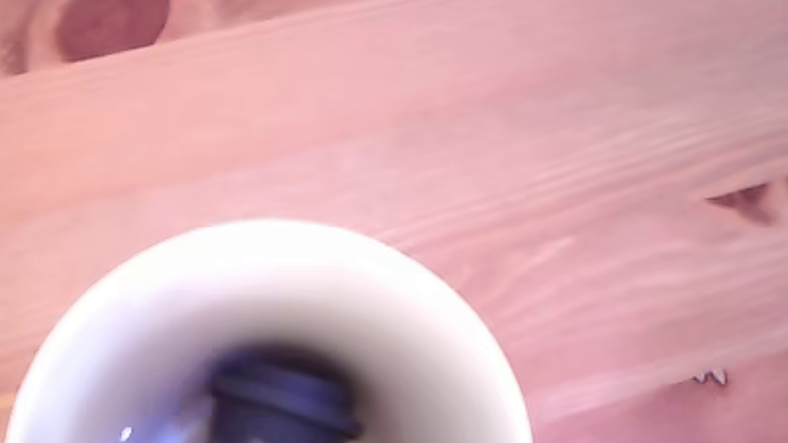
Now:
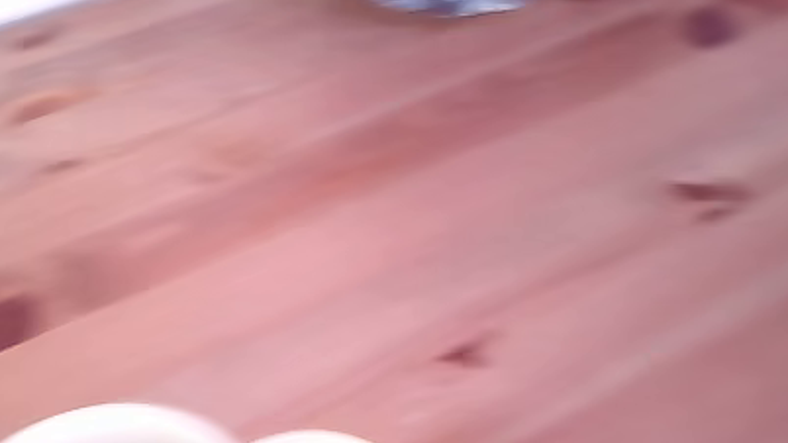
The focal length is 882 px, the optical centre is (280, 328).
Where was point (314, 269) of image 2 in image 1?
[559, 26]
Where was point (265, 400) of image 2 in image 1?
[463, 209]
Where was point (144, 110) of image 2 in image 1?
out of view
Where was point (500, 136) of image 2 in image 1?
out of view
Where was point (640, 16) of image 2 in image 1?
out of view
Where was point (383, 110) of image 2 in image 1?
out of view
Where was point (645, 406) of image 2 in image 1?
out of view
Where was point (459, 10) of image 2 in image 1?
out of view
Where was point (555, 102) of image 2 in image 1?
out of view
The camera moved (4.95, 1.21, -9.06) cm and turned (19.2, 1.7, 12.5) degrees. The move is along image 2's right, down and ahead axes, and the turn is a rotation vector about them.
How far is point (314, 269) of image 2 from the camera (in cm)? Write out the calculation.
Same point in image 1: (559, 26)
Lens distortion: small
With the camera's turn undone = (559, 26) rotated by (-19.2, -1.7, -12.5) degrees = (478, 286)
Disparity in x = 478 − 314 = 164 px
Pixels from centre = 478 − 280 = 198 px
Depth = (focal length × move right − pixels from centre × move ahead) / disparity = (882 × 4.95 − 198 × (-9.06)) / 164 = (4365.9 − (-1793.88)) / 164 = 6159.78 / 164 = 37.6 cm
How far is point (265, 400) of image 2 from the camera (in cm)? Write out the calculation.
Same point in image 1: (463, 209)
Lens distortion: small
With the camera's turn undone = (463, 209) rotated by (-19.2, -1.7, -12.5) degrees = (439, 471)
Disparity in x = 439 − 265 = 174 px
Pixels from centre = 439 − 280 = 159 px
Depth = (focal length × move right − pixels from centre × move ahead) / disparity = (882 × 4.95 − 159 × (-9.06)) / 174 = (4365.9 − (-1440.54)) / 174 = 5806.44 / 174 = 33.4 cm
